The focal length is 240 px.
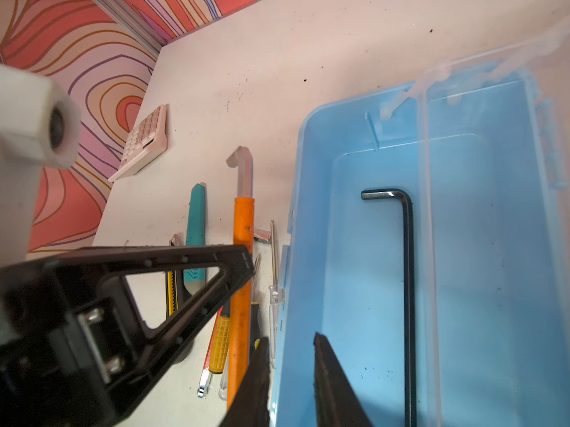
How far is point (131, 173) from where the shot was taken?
0.486 metres

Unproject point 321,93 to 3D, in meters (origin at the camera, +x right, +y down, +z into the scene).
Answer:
(0.048, -0.147, 0.310)

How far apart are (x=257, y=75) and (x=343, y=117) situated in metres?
0.236

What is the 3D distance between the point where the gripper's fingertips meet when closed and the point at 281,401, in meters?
0.103

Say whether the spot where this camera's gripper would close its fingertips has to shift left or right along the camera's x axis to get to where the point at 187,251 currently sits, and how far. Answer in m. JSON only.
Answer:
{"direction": "left", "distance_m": 0.048}

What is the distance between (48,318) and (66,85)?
0.644 metres

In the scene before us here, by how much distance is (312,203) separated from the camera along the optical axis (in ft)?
0.723

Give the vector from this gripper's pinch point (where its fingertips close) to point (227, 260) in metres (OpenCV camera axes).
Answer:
(-0.031, -0.027, 0.031)

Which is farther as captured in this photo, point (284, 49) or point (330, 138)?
point (284, 49)

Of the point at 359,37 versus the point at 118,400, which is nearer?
the point at 118,400

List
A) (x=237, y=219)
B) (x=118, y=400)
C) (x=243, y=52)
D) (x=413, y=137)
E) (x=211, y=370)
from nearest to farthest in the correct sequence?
1. (x=118, y=400)
2. (x=237, y=219)
3. (x=413, y=137)
4. (x=211, y=370)
5. (x=243, y=52)

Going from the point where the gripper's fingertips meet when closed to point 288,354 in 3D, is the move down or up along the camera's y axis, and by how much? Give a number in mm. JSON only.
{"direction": "down", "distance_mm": 47}

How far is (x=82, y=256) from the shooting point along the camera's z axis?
0.091m

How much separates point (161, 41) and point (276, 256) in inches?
26.39

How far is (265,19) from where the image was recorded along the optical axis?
16.43 inches

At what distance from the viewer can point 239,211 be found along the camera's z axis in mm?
133

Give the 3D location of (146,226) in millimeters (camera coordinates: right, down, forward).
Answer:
(-246, 21, 431)

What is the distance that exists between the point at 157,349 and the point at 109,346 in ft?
0.061

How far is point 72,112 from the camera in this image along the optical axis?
11.3 centimetres

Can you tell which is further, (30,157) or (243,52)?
(243,52)

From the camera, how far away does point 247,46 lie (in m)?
0.424

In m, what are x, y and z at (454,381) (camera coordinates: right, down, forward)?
(0.124, 0.115, 0.172)

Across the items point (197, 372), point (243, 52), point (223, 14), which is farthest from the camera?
point (223, 14)

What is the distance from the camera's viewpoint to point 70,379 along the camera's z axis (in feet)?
0.279

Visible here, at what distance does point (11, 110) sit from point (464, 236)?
0.273 m

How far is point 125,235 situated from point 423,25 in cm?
54.8

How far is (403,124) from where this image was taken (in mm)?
208
